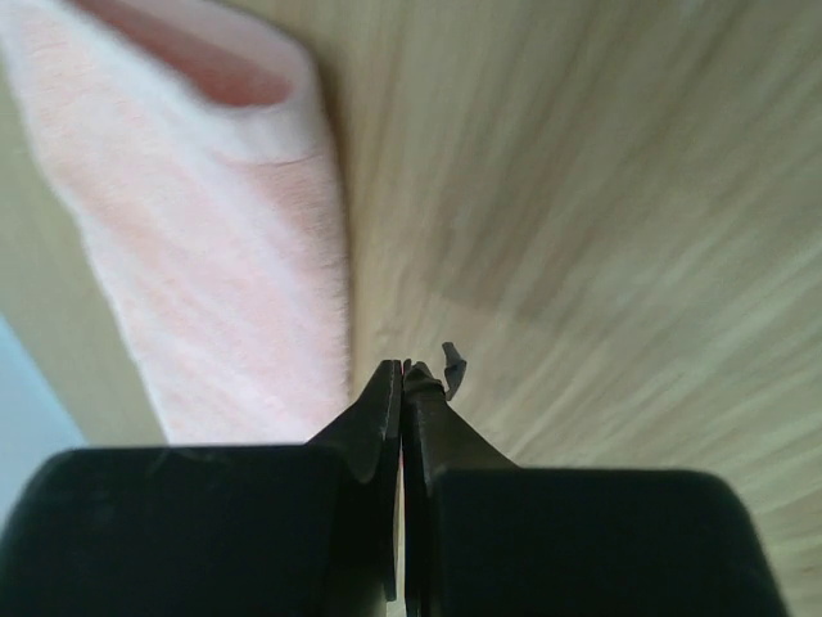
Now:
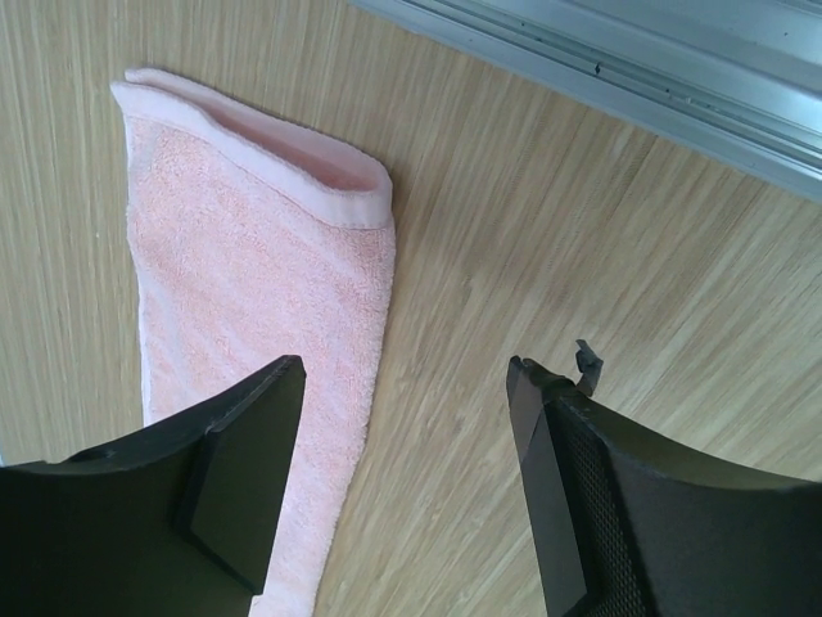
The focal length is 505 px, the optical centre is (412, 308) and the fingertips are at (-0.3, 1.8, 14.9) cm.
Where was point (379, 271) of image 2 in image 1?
[316, 219]
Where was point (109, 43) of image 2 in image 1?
out of view
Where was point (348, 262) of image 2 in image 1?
[271, 210]
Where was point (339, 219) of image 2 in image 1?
[240, 151]
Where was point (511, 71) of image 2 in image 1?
out of view
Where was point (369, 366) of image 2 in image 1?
[334, 324]
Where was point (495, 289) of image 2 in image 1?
[489, 233]
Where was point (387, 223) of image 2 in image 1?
[315, 148]
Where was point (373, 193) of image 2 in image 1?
[281, 109]
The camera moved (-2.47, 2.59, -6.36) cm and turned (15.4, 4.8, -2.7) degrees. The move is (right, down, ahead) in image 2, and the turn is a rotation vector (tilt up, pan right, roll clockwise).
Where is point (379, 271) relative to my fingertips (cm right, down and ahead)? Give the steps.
Match in image 1: (316, 219)
Lens distortion: small
Corrected for the turn = (316, 219) rotated by (-15.4, -4.8, 2.7) degrees = (274, 350)
Parallax in x = 274 - 379 = -105 px
Pixels from centre = 274 - 412 = -138 px
Depth = (focal length * move right - pixels from centre * move ahead) / parallax = (505 * (-2.47) - (-138) * (-6.36)) / (-105) = (-1247.35 - 877.68) / (-105) = -2125.03 / (-105) = 20.2 cm
Right of the camera = (x - centre x) * depth / focal length = (379 - 412) * 20.2 / 505 = -1.3 cm
Down from the camera = (y - centre y) * depth / focal length = (271 - 308) * 20.2 / 505 = -1.5 cm
Offset = (right, down, depth) - fingertips = (-1.3, -1.5, 20.2) - (-0.3, 1.8, 14.9) = (-1.0, -3.3, 5.3) cm
Between the fingers? no
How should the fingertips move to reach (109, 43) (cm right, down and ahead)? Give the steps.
Match in image 1: out of view, so can't triangulate
Estimated depth: about 25.5 cm
Right of the camera: about -15.5 cm
Down from the camera: about -13.6 cm
Offset = (right, down, depth) - fingertips = (-15.5, -13.6, 25.5) - (-0.3, 1.8, 14.9) = (-15.2, -15.4, 10.6) cm
Between the fingers? no
